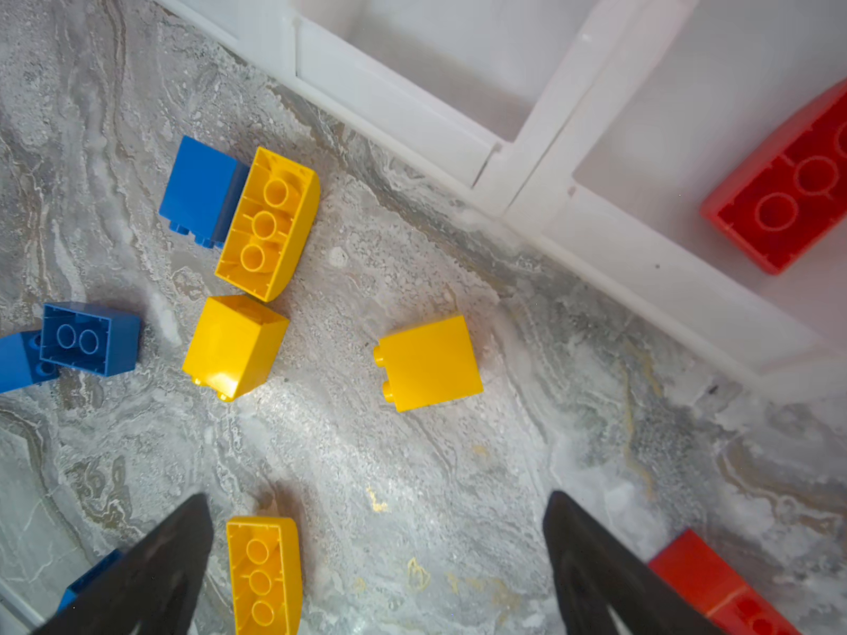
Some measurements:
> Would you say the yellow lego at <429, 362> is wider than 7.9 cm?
nope
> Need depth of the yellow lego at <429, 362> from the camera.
15.5 cm
